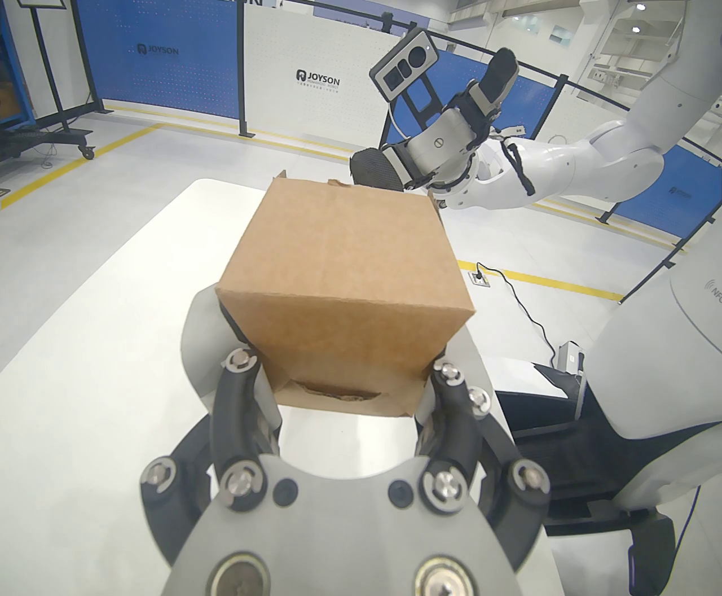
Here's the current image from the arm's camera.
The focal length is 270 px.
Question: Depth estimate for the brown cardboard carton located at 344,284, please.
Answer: ~83 mm.

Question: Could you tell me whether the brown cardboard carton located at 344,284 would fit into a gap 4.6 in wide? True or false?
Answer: True.

